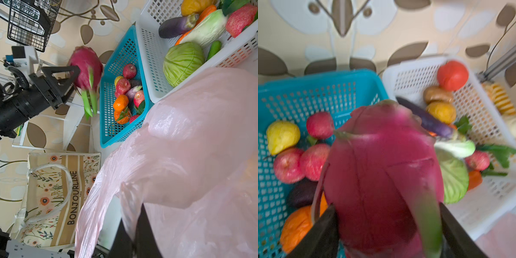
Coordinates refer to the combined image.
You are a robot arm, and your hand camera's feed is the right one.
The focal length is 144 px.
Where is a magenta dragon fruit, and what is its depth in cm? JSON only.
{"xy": [382, 174], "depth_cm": 7.5}
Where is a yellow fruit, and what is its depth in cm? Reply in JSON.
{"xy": [283, 136], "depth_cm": 26.0}
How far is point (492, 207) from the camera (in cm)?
27.9
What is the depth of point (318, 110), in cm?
31.1
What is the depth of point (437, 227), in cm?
7.1
